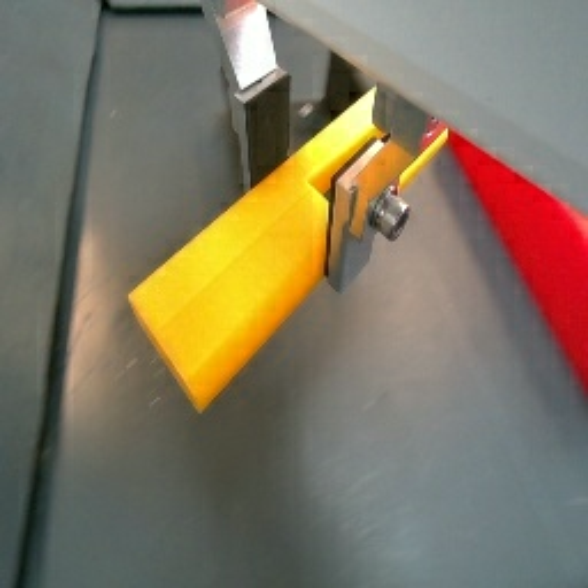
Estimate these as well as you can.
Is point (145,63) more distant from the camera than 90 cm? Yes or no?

no

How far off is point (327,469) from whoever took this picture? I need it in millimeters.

~188 mm

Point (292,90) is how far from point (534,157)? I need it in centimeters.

~34 cm

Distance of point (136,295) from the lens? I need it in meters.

~0.13 m

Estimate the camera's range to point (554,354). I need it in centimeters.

~24 cm

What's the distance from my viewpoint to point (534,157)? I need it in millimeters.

~58 mm

